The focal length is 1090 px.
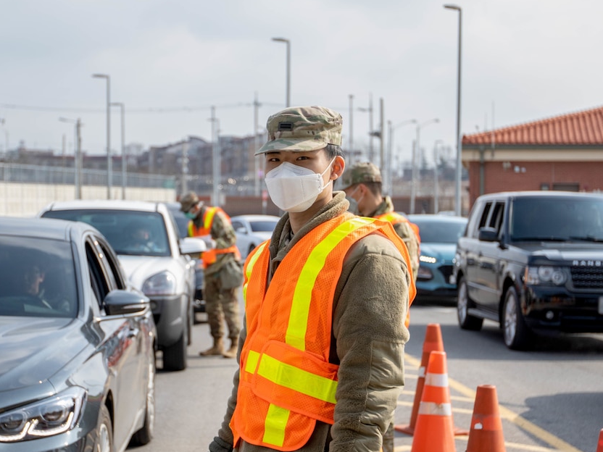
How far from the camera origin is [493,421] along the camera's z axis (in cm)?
500

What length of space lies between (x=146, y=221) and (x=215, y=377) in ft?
7.09

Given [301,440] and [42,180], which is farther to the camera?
[42,180]

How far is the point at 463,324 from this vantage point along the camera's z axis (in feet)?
52.6

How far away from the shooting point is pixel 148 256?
456 inches

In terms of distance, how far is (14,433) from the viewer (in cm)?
446

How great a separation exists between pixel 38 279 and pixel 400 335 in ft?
11.8

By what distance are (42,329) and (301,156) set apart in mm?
2695

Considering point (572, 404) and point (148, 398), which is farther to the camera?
point (572, 404)

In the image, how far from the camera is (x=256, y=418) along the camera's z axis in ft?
10.0

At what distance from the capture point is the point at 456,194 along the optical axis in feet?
126

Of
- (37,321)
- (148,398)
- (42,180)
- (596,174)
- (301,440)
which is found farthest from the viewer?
(42,180)

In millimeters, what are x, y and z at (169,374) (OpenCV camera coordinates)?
(-1345, 1516, 11038)

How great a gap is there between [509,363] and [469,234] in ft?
13.4

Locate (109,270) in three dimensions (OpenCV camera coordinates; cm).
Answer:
(-127, 30, 720)

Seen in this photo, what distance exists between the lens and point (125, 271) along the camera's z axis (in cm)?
1087

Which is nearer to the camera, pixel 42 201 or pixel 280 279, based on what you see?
pixel 280 279

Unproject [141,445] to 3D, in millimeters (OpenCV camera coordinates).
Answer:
(-1122, 1540, 7598)

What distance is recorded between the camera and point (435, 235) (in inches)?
821

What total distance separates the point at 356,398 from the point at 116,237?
9262 mm

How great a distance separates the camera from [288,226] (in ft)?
11.1

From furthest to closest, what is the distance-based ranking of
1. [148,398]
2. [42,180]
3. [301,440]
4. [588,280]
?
[42,180], [588,280], [148,398], [301,440]

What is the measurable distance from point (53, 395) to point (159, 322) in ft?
19.5
